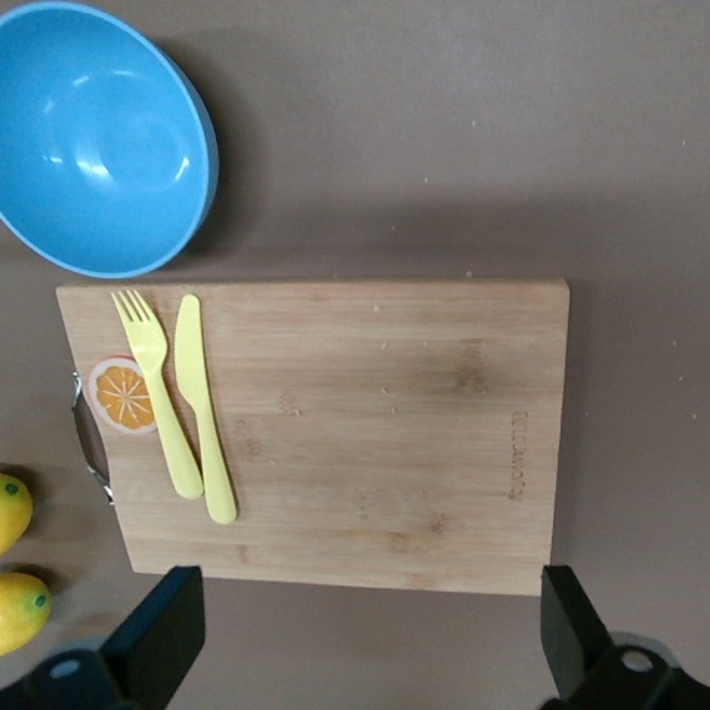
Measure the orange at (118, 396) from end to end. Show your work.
Physical size ≈ 5.4 cm
Opposite edges: (106, 360), (130, 432)
Size in the image = √((130 − 106)² + (432 − 360)²) = 76 px
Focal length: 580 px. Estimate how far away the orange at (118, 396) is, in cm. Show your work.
Depth = focal length × physical size ÷ size in the image = 580 × 5.4 ÷ 76 = 41.2 cm
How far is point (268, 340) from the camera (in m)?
0.370
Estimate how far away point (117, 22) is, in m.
0.269
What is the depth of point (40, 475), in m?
0.447
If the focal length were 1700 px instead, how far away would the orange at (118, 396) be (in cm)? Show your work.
Depth = focal length × physical size ÷ size in the image = 1700 × 5.4 ÷ 76 = 120.8 cm
